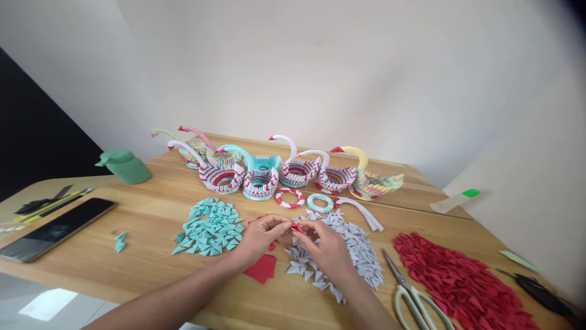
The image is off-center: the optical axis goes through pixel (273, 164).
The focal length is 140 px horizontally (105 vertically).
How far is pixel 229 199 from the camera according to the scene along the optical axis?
448mm

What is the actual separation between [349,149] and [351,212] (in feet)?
0.862

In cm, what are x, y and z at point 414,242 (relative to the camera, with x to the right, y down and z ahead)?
(37.5, 27.5, 38.2)

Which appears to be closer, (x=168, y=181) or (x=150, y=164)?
(x=168, y=181)

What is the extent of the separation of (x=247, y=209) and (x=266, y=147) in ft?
1.549

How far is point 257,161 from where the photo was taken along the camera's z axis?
1.831 feet

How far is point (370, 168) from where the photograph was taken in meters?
0.734

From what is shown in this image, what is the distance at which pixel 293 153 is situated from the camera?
44.4cm

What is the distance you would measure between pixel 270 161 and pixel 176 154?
44.6 centimetres

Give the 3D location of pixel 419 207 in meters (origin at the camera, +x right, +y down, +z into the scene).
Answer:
(0.525, 0.205, 0.516)

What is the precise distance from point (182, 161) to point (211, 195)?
0.268m

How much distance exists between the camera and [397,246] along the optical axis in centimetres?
36.5

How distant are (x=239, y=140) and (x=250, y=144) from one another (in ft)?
0.209

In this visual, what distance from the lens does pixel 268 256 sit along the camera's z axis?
12.63 inches

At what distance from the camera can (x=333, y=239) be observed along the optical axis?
0.247 meters

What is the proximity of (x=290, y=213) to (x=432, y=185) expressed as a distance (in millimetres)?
709

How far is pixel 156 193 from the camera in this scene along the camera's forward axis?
445mm

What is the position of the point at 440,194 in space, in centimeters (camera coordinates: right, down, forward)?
(68.0, 16.3, 58.6)

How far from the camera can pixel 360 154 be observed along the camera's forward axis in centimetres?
44.6
